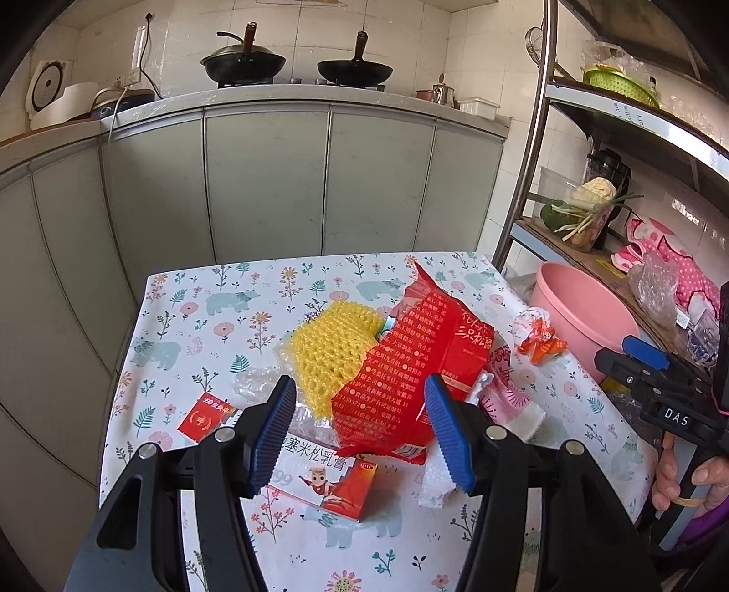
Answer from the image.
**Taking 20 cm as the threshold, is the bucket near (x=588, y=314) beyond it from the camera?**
yes

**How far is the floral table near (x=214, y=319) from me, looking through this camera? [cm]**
27.6

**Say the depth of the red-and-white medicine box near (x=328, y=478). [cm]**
14.7

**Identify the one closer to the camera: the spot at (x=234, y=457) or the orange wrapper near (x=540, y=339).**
spot at (x=234, y=457)

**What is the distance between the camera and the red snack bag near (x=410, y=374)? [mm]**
146

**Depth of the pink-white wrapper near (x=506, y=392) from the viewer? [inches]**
6.7

